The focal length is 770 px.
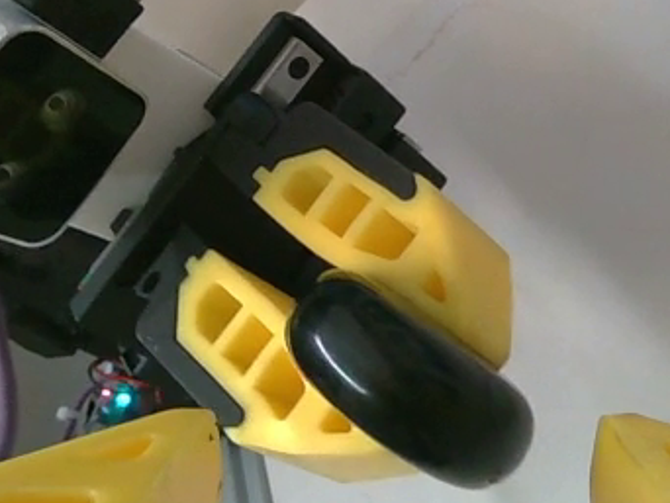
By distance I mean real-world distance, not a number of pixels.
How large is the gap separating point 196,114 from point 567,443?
0.192 m

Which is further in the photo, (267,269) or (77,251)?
(77,251)

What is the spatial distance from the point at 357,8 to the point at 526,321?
0.336m

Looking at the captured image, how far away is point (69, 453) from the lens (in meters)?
0.082

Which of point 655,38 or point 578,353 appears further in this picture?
point 655,38

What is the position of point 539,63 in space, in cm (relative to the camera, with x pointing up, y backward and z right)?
(10.2, -40.4, 11.2)

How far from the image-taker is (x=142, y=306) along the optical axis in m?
0.197

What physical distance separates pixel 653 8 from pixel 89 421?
41.8 cm

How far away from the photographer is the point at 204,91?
0.662ft

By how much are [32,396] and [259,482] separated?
32.1cm

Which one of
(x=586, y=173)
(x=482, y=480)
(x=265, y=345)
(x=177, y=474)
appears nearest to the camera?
(x=177, y=474)

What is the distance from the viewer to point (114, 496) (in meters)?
0.073

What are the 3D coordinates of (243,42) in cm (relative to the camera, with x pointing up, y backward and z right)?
(20.4, -73.7, -8.8)

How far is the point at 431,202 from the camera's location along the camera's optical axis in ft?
0.505

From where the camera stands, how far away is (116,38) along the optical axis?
168 millimetres

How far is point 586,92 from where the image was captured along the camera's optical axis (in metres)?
0.370

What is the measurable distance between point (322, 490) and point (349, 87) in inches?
9.30

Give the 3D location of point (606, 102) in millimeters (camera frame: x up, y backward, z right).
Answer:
(72, -358, 131)

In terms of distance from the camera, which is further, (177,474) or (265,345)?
(265,345)

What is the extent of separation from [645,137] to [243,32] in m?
0.486

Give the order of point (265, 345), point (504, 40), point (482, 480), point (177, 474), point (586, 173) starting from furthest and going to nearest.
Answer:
point (504, 40) → point (586, 173) → point (265, 345) → point (482, 480) → point (177, 474)

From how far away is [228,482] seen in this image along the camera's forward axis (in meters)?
0.437

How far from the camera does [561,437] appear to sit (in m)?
0.301
